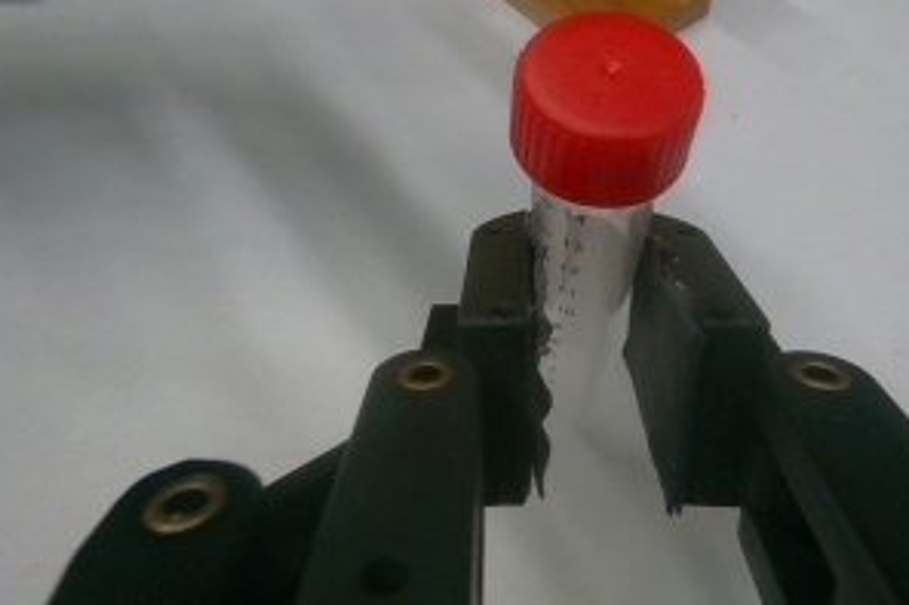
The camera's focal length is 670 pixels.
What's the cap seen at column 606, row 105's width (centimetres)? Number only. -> 1.6
